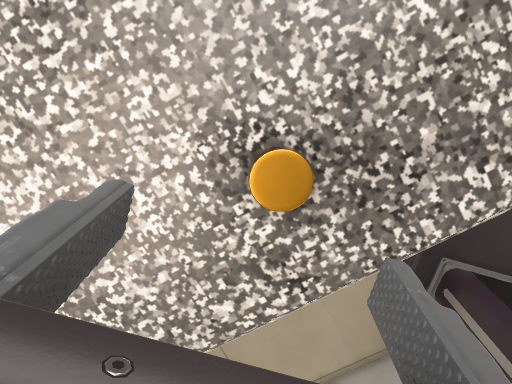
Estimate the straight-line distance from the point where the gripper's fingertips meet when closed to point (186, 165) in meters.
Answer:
0.115

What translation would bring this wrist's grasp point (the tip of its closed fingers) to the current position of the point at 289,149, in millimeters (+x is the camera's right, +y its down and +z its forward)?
(22, -50, 85)

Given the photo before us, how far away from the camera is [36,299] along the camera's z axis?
106 millimetres

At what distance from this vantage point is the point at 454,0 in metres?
0.252

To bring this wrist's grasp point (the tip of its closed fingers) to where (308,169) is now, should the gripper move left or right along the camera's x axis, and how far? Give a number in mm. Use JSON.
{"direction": "right", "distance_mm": 34}

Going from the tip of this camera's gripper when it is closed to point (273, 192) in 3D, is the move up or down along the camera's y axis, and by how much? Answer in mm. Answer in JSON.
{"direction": "up", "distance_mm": 23}

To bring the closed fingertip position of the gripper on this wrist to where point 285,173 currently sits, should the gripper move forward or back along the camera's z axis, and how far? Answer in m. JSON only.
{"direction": "forward", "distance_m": 0.088}

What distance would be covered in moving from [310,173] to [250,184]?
0.039m

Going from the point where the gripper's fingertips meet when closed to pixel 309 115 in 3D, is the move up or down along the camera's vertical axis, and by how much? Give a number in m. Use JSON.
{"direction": "up", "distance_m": 0.072}

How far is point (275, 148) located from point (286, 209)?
0.133 feet

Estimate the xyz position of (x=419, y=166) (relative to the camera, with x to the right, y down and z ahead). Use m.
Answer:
(0.108, -0.017, 0.279)

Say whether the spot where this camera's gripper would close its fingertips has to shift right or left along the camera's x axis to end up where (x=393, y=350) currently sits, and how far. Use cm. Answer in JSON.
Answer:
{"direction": "right", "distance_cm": 5.0}

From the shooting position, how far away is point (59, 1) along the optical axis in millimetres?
256

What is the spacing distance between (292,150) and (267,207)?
0.041m

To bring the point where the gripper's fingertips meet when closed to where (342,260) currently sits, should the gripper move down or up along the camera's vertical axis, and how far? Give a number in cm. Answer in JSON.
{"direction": "down", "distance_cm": 2.5}

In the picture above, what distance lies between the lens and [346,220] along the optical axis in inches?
11.43

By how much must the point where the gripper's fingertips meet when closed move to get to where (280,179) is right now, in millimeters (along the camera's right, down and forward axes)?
(16, -31, 89)

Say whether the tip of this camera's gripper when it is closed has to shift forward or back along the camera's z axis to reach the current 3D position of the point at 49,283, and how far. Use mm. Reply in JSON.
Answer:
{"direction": "back", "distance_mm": 71}

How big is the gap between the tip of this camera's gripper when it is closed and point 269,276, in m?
0.124

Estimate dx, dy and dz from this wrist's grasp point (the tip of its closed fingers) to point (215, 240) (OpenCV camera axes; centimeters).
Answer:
(-2.8, 1.0, 11.1)
